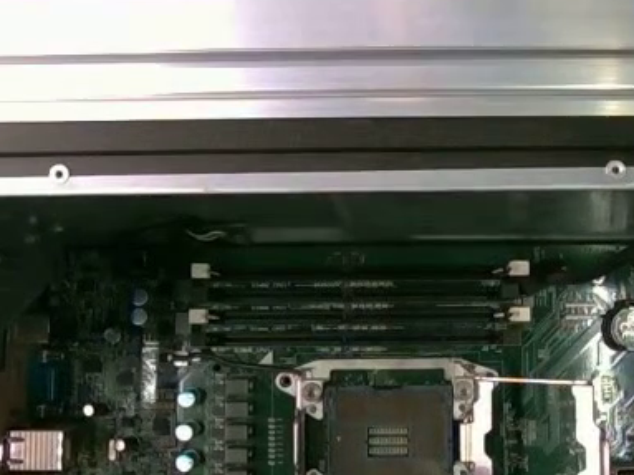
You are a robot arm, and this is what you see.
Query: How far does the camera sit from the thin steel cover @ (588, 459) in centimeters? Reply in plain English.
Result: The thin steel cover @ (588, 459) sits about 28.3 cm away.
Query: How far does the camera sit from the spot at pixel (547, 384) in centimeters? Reply in plain English.
Result: The spot at pixel (547, 384) sits about 29.1 cm away.
Query: How far does the camera sit from the spot at pixel (45, 10) in centimeters? Reply in plain English.
Result: The spot at pixel (45, 10) sits about 37.0 cm away.
Query: How far does the camera sit from the spot at pixel (219, 452) in centimeters? Reply in plain English.
Result: The spot at pixel (219, 452) sits about 30.1 cm away.
Query: How far does the camera sit from the spot at pixel (533, 280) in centimeters? Reply in plain English.
Result: The spot at pixel (533, 280) sits about 29.3 cm away.
Query: How far does the camera sit from the spot at pixel (495, 212) in centimeters? Reply in plain English.
Result: The spot at pixel (495, 212) sits about 24.4 cm away.
Query: From this vantage point, how far off is the spot at pixel (343, 452) in centimeters? Reply in plain English.
Result: It's roughly 29.5 cm from the lens.
Query: What's the camera depth reading for the spot at pixel (502, 285) in centimeters? Reply in plain English.
Result: It's about 28.5 cm away.
